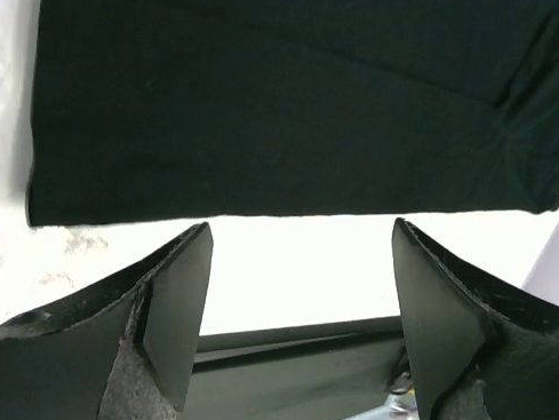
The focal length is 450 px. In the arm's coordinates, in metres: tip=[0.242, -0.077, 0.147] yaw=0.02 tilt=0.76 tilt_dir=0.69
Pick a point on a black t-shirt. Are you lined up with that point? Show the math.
Black t-shirt: pixel (258, 55)
Where the gripper would land, going straight down: (158, 125)
Gap right in the picture ~ 0.066 m
Gap up in the picture ~ 0.030 m
Picture right, in the arm's axes = (cos(yaw), sin(yaw)) = (cos(0.02), sin(0.02)) = (1.000, 0.020)
Picture up, in the arm's axes = (-sin(yaw), cos(yaw)) = (-0.020, 1.000)
Move = gap right * picture right + gap up * picture up = 0.066 * (1.000, 0.020) + 0.030 * (-0.020, 1.000) = (0.065, 0.031) m
Target = tip + move = (0.242, -0.077) + (0.065, 0.031) = (0.307, -0.046) m
Length of the move = sqrt(0.065**2 + 0.031**2) = 0.072 m
Lined up (within 0.02 m)? 0.072 >= 0.02, so no
